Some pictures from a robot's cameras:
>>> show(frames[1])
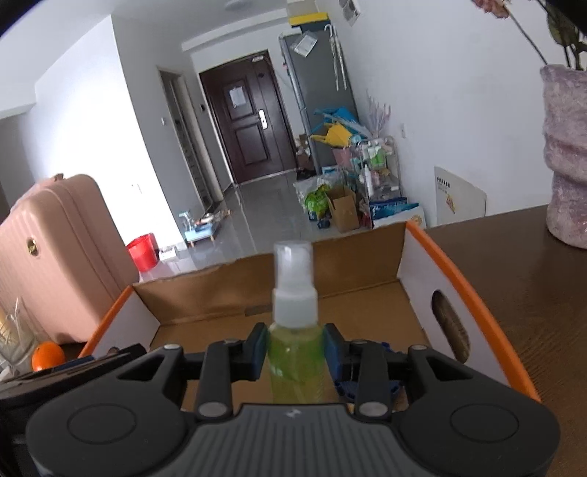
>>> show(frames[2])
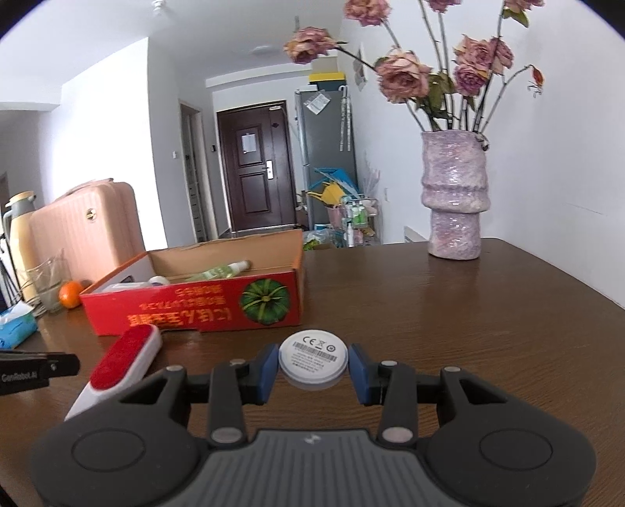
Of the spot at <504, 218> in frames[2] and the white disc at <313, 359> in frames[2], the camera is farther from the spot at <504, 218> in frames[2].
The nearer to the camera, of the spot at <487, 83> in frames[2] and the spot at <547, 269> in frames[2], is the spot at <487, 83> in frames[2].
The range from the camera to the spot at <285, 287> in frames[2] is 1.1 feet.
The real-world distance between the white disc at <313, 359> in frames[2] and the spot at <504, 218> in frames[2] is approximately 2.3 feet.
